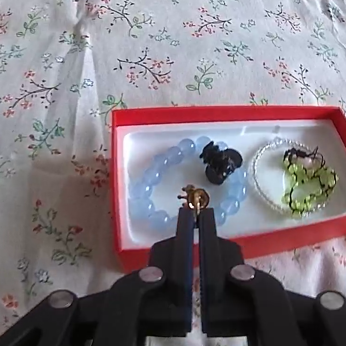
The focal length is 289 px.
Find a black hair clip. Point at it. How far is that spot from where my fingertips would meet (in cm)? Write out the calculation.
Where the fingertips would meet: pixel (194, 220), depth ≈ 13.1 cm
Black hair clip: pixel (220, 162), depth ≈ 16.9 cm
Ahead = object depth - fingertip depth = 16.9 - 13.1 = 3.8 cm
Right of the fingertips ≈ 1.5 cm
Down from the fingertips ≈ -2.5 cm
Straight-line distance = √(ahead² + right² + down²) = √(3.8² + 1.5² + (-2.5)²) = 4.8 cm
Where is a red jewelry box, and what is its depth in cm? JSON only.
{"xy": [285, 239], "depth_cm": 16.9}
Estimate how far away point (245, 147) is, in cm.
20.1
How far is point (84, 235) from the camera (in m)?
0.180
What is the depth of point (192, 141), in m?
0.191
